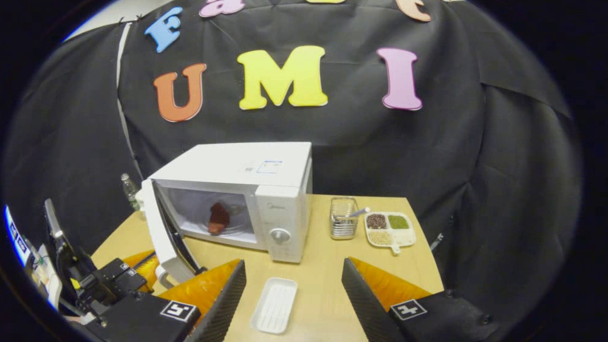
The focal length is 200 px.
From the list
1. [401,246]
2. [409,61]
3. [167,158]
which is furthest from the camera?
[167,158]

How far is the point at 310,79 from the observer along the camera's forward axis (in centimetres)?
68.1

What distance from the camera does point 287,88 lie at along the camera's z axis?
2.329 feet

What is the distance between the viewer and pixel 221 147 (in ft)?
1.968

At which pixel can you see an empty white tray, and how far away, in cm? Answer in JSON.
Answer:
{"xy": [275, 305], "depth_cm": 31.7}

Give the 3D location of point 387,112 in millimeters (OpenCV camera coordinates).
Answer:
(327, -264, 673)

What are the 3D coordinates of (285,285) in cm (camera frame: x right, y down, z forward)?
(-3.8, 29.3, 36.7)

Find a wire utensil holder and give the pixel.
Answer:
[344, 218]

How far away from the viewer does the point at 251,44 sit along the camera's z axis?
625 millimetres

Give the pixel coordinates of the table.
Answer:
(314, 340)

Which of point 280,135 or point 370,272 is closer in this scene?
point 370,272

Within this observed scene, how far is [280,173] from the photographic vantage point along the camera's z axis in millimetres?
417

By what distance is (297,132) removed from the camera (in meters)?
0.775

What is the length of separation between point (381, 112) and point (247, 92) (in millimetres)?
541

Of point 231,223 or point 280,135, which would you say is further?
point 280,135

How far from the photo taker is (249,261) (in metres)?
0.452

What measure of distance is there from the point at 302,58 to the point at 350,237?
0.749 m

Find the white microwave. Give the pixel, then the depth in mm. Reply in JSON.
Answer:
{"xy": [253, 167], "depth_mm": 444}

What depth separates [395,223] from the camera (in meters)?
0.568

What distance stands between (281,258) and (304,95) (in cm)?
65.0

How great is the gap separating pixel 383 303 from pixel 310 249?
0.465 metres
